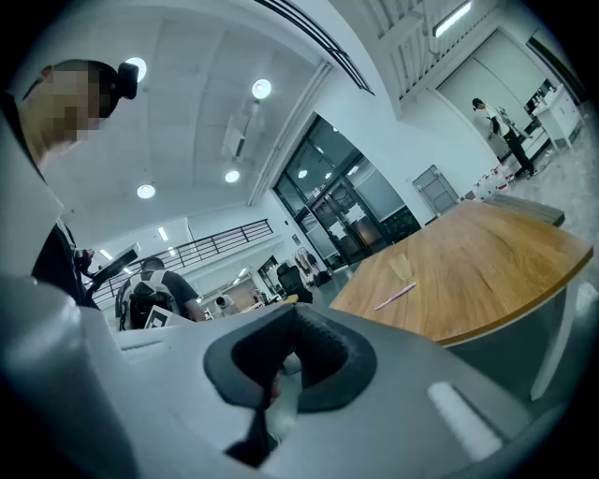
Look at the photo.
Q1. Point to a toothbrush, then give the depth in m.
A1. (394, 297), 0.43 meters

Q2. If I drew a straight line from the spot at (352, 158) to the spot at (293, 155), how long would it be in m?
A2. 2.10

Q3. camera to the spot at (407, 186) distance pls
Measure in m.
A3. 2.39

